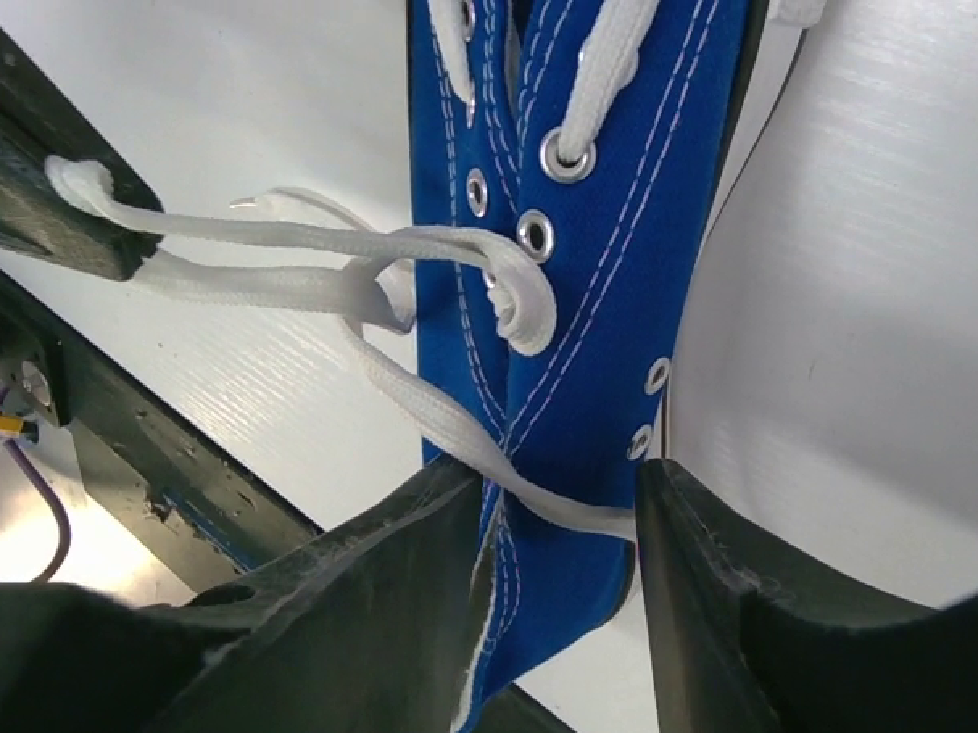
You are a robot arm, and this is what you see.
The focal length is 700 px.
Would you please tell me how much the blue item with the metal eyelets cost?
I'm sorry, but the photo doesn't show its price, so I can't tell.
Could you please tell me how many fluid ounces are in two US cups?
There are 16 US fluid ounces in two US cups.
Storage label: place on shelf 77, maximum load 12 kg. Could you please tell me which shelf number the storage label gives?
The label gives shelf 77.
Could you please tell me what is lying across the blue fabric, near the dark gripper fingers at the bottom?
A white lace.
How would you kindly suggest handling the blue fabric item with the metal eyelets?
Gently, without pulling on the stitching.
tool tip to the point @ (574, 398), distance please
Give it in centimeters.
approximately 1.9 cm
